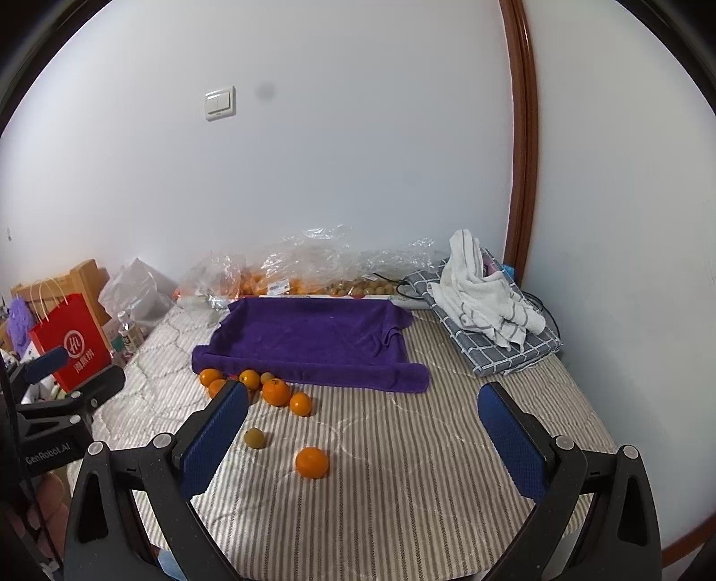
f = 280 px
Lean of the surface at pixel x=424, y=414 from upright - 90 deg
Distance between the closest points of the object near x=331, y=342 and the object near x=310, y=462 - 128 mm
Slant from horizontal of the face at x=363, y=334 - 4 deg
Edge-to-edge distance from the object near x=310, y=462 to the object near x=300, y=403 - 71 mm
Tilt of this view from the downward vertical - 63 deg
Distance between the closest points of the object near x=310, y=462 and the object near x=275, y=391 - 98 mm
